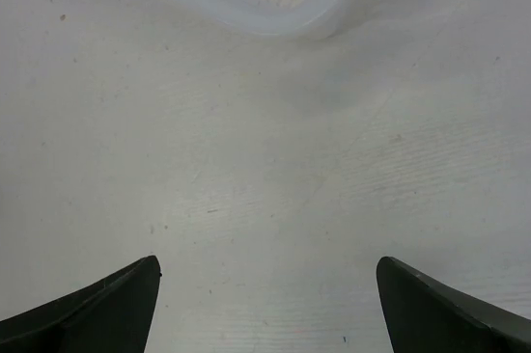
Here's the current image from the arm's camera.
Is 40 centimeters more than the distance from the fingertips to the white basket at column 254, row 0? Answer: yes
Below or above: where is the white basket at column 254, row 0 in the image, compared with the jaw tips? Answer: above
